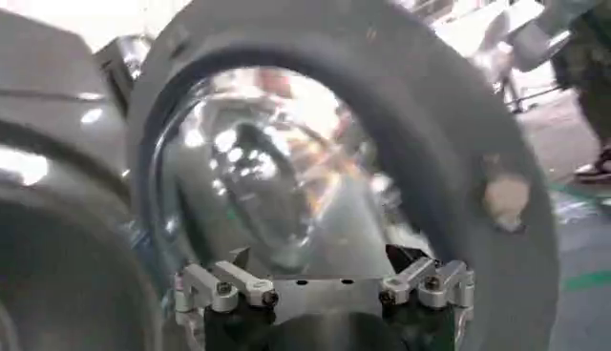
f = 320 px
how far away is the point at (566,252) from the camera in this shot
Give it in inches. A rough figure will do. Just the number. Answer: 40
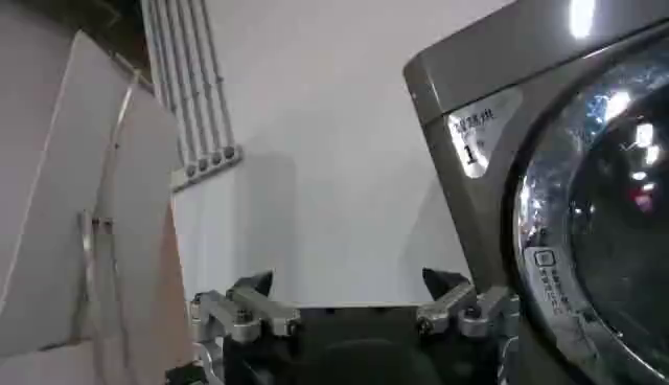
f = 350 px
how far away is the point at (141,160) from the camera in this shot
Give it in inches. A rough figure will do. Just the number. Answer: 51
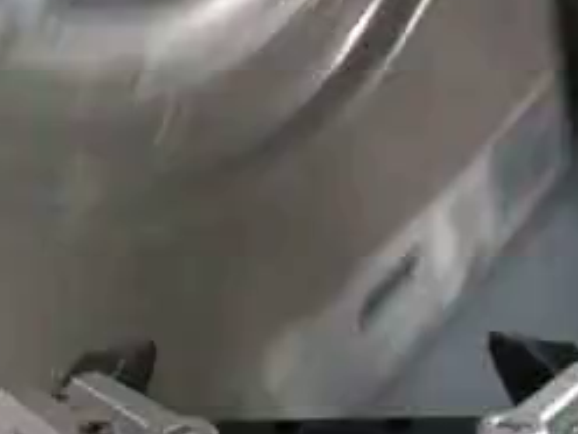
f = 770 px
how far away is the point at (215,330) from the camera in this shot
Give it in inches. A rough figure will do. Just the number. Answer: 23
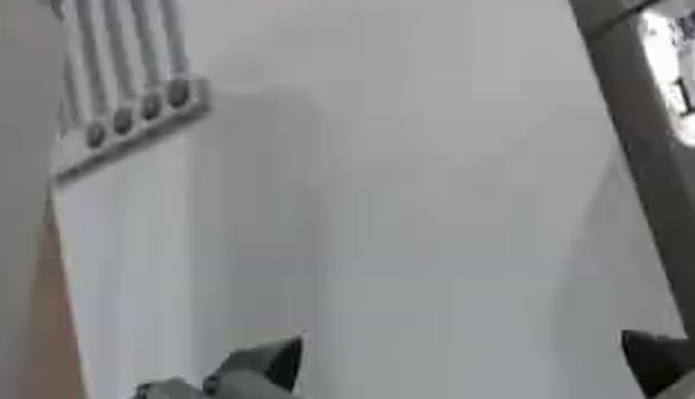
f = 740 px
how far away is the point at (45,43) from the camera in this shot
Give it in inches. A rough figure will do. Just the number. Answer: 60
